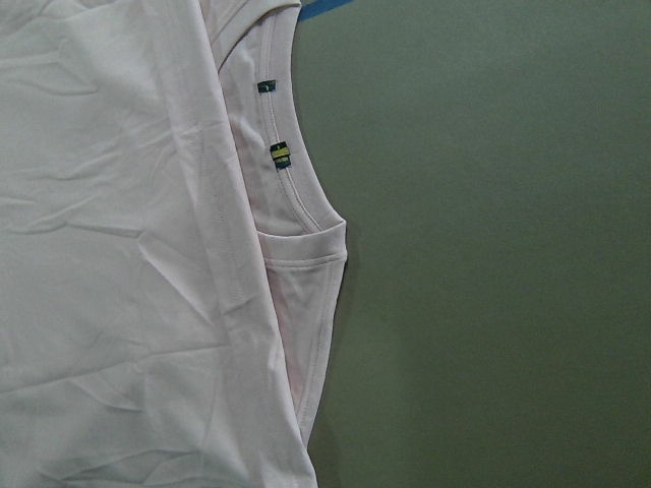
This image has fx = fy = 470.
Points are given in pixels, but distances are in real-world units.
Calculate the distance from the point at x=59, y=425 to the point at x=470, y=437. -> 293 mm
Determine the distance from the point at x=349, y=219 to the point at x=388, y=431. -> 132 mm
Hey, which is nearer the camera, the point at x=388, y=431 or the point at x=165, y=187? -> the point at x=388, y=431
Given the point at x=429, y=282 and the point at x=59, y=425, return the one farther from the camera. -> the point at x=59, y=425
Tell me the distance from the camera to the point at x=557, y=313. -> 263 mm
